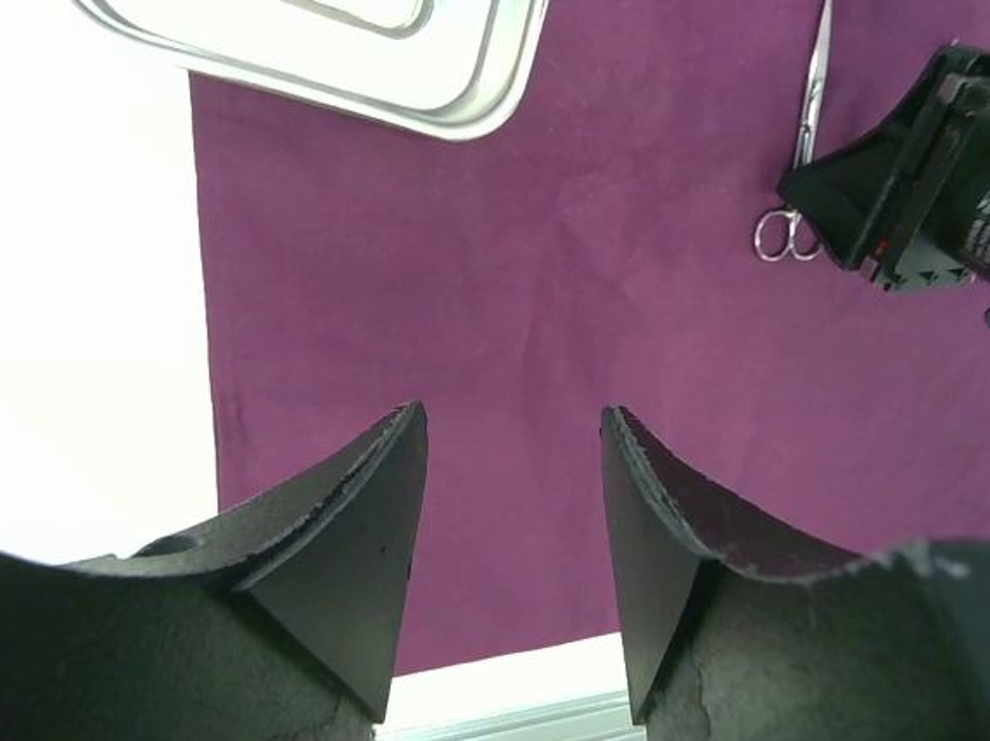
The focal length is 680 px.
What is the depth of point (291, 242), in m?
0.283
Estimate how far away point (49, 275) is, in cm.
25.5
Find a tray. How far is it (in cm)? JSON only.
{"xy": [488, 95], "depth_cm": 27.7}
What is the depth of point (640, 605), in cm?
9.6
